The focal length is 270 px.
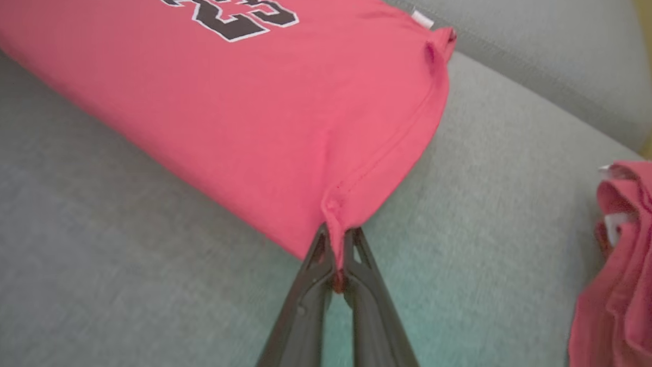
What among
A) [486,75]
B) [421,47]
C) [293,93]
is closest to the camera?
[293,93]

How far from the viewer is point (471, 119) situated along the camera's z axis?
0.212m

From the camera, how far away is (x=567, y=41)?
1.227 feet

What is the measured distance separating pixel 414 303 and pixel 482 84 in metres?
0.224

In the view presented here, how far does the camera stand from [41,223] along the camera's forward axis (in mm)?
131

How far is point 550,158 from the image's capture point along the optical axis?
0.677 feet

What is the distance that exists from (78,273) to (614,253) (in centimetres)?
26.6

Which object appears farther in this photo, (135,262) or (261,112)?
(261,112)

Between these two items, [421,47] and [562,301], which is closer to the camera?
[562,301]

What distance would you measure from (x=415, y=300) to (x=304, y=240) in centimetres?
6.8

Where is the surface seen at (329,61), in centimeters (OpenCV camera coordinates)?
(0.3, -8.4, 19.4)

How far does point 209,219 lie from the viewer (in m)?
0.139

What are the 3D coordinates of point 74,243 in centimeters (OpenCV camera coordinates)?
(-12.2, 2.9, 12.8)

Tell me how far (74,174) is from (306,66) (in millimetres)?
149

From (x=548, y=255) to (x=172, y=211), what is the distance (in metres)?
0.221

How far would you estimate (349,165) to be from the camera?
0.133 m

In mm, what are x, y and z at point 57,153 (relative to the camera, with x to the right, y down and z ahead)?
(-149, -17, 149)

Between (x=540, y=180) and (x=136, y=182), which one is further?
(x=540, y=180)

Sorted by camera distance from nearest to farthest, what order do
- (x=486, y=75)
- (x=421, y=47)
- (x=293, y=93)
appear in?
(x=293, y=93) < (x=421, y=47) < (x=486, y=75)

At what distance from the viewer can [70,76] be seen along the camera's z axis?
0.505 feet

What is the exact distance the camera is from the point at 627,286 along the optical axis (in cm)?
11.9

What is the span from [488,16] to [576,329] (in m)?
0.415

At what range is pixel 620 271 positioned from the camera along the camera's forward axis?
0.122m
